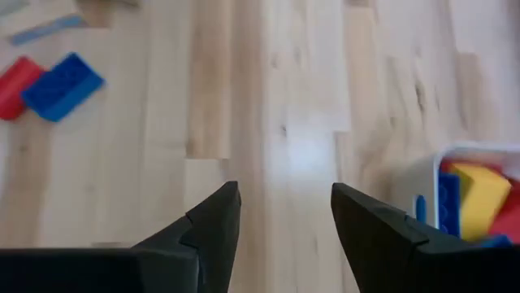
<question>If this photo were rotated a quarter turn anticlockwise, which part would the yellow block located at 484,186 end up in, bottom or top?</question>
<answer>top</answer>
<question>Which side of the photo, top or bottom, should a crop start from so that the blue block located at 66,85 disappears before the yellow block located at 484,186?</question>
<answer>top</answer>
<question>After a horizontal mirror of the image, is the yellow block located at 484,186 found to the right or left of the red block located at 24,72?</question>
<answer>left</answer>
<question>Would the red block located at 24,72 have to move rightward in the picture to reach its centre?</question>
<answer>yes</answer>
